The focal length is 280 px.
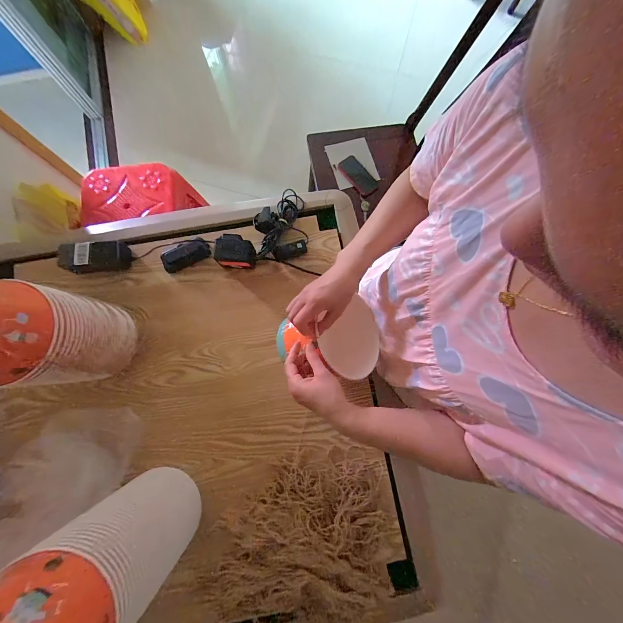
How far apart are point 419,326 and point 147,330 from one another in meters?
0.57

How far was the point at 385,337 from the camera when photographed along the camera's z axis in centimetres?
49.2

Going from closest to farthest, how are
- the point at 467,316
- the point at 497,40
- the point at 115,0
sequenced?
the point at 467,316 < the point at 497,40 < the point at 115,0

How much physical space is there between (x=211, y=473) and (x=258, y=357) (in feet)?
0.83

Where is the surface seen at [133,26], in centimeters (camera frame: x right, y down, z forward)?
(-99.4, -158.8, 157.0)

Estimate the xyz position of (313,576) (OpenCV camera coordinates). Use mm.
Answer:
(3, 471, 500)

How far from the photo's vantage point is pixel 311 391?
39.4cm

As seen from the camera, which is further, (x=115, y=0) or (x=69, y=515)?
(x=115, y=0)

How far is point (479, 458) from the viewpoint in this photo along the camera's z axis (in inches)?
13.32

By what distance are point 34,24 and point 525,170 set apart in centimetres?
206.8

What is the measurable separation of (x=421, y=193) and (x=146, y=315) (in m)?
0.60

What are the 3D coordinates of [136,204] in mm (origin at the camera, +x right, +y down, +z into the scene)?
(-535, -327, 862)

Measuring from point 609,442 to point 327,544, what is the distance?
0.50 meters

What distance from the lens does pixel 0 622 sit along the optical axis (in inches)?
9.81

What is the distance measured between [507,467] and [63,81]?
2291 mm

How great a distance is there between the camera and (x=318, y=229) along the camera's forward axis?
2.187ft

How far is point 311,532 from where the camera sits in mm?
520

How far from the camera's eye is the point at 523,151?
0.725 feet

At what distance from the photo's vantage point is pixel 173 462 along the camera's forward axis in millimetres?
583

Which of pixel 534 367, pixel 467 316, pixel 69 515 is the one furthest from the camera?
pixel 69 515

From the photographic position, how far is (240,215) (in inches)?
26.98

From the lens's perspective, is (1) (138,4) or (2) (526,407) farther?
(1) (138,4)
